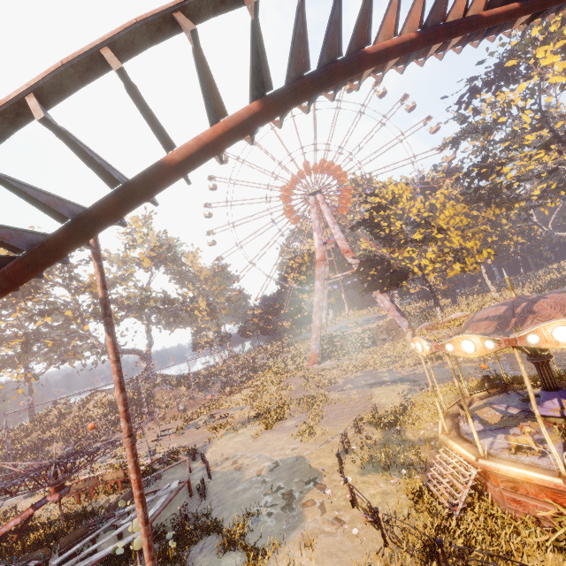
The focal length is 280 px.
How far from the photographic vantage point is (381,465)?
12375 millimetres

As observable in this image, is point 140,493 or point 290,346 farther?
point 290,346

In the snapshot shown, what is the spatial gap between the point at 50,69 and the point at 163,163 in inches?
54.8

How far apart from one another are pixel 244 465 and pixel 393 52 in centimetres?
1868

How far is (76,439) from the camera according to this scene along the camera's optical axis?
34906mm

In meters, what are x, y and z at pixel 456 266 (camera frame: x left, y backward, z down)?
(-15.81, -25.75, -1.49)

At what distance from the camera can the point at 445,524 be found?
8.50 metres

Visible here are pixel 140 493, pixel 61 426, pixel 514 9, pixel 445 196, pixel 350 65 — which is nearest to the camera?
pixel 140 493

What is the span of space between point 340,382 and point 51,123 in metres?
31.1

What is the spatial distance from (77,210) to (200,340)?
7722cm

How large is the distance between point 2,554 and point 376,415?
19852mm

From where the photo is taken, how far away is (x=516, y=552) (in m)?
7.32

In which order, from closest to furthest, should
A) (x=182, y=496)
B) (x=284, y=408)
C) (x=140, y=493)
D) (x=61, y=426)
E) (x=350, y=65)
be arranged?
(x=140, y=493) → (x=350, y=65) → (x=182, y=496) → (x=284, y=408) → (x=61, y=426)

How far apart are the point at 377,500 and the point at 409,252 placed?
72.0 ft

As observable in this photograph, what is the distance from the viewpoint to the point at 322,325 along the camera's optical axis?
4806 cm

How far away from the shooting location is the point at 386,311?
149ft

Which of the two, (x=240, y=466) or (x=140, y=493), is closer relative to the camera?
(x=140, y=493)

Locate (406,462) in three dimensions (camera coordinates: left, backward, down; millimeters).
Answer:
(-5350, -12273, 7767)

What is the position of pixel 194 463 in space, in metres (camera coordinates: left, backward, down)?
(5.74, -18.28, 11.68)

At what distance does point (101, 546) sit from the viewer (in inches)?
500

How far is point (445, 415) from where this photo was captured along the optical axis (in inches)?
480

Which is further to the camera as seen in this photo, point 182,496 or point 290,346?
point 290,346

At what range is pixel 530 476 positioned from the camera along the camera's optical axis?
7441 millimetres
